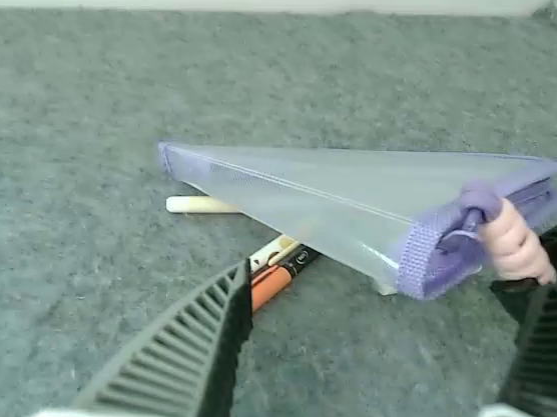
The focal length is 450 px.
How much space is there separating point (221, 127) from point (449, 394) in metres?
0.26

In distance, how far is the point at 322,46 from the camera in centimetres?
48.1

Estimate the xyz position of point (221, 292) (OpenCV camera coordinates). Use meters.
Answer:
(-0.014, 0.022, 0.116)

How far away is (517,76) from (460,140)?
0.16 m

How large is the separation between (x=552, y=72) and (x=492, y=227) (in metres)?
0.51

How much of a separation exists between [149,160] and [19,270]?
0.381 ft

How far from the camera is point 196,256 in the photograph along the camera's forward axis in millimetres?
304

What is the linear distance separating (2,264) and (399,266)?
9.38 inches

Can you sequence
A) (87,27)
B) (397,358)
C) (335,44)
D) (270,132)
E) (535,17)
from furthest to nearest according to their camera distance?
(535,17) > (335,44) > (87,27) > (270,132) > (397,358)

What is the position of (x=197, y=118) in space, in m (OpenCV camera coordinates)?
(-0.068, -0.076, 0.380)

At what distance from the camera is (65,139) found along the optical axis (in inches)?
13.34

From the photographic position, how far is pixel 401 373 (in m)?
0.29

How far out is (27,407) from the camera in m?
0.23

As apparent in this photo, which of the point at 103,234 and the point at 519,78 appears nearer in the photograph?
the point at 103,234

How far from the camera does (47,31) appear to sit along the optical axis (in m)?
0.41

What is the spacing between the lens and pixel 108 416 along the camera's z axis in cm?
7.6

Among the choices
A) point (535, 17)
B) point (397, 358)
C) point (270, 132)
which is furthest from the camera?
point (535, 17)

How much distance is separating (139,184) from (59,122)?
8.4cm

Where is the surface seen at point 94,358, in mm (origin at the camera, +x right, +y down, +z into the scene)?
(-102, 83, 254)

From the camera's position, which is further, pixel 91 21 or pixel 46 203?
pixel 91 21

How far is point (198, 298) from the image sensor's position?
0.375ft

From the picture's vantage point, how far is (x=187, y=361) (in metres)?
0.09

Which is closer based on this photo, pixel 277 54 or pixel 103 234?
pixel 103 234
